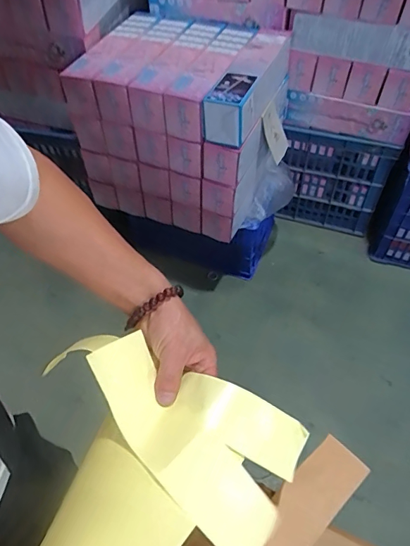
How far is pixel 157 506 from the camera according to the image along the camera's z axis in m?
0.352

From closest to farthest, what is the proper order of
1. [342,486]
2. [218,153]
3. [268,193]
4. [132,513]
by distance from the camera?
[132,513], [342,486], [218,153], [268,193]

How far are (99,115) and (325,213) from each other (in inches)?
39.00

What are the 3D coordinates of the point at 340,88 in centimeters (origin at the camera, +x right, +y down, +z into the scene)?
(42.7, -58.2, 132.1)

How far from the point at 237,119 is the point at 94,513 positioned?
0.892 meters

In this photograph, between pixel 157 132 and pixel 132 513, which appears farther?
pixel 157 132

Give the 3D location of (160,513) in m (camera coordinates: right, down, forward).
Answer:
(-0.036, 0.200, 0.348)

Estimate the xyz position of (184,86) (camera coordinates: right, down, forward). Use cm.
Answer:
(-5.0, -46.3, 103.9)

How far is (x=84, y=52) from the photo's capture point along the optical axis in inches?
47.12

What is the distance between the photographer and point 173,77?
105.4 centimetres

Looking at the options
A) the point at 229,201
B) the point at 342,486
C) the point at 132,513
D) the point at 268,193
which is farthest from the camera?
the point at 268,193

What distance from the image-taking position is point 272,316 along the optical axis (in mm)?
1503

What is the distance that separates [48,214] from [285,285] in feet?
4.147

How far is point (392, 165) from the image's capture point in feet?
4.766

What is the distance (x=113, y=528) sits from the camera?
1.154ft

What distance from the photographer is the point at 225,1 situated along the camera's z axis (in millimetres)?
1252

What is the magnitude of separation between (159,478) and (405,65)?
137.8 cm

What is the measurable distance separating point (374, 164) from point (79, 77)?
40.16 inches

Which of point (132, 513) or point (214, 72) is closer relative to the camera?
point (132, 513)

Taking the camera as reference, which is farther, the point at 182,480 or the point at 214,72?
the point at 214,72

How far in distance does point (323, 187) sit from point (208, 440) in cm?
143.7

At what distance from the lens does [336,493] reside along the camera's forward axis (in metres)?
0.414

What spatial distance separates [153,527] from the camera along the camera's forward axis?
34.4 cm
